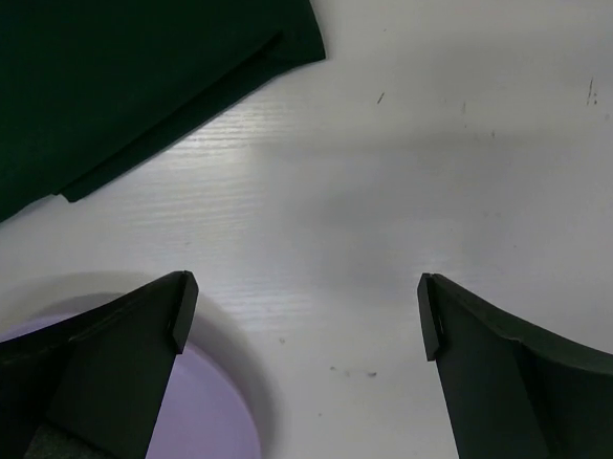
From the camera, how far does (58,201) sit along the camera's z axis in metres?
0.244

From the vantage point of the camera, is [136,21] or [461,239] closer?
[136,21]

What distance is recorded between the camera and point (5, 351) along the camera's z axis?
0.080 m

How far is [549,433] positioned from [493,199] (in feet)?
0.627

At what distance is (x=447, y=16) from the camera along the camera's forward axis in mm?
211

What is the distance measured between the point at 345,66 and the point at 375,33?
0.023 m

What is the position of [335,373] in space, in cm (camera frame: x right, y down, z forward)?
(2.0, 9.6, 27.2)

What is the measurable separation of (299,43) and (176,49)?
6.0 cm

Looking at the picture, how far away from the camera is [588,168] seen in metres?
0.231

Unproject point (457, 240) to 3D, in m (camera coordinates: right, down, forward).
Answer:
(0.091, 0.007, 0.245)

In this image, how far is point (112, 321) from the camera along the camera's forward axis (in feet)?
0.328

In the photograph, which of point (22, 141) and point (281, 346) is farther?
point (281, 346)

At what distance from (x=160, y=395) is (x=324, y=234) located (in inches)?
5.48

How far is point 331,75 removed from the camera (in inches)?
8.70

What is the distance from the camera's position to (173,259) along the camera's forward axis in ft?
0.829

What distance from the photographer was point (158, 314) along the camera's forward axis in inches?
4.99

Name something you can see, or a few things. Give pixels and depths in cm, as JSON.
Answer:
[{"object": "mat", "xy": [112, 65], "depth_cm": 20.4}]
